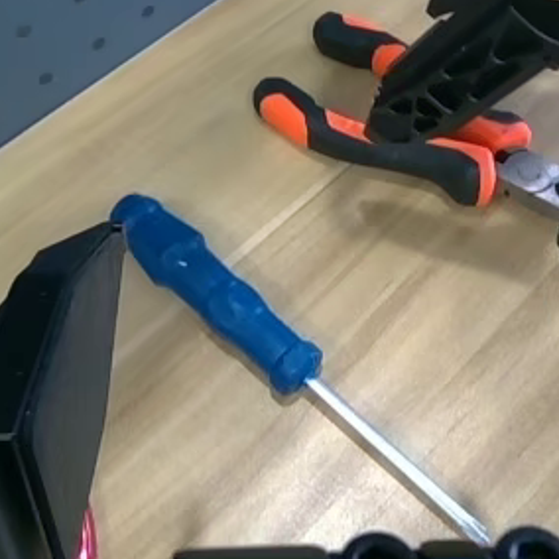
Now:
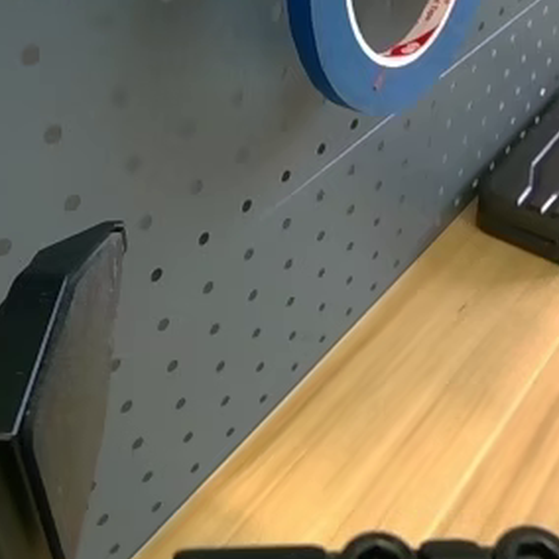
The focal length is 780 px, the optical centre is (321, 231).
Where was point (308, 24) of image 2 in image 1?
out of view
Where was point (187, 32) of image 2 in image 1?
out of view
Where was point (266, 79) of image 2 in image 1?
out of view
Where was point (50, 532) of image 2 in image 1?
on the gripper
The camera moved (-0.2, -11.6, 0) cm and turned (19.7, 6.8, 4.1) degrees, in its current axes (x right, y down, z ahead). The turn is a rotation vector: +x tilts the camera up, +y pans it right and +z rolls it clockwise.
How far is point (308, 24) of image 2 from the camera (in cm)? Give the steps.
Same point in image 1: out of view, so can't triangulate
Estimated depth ~ 24.6 cm
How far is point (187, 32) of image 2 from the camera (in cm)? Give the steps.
Same point in image 1: out of view, so can't triangulate
Estimated depth ~ 22.6 cm
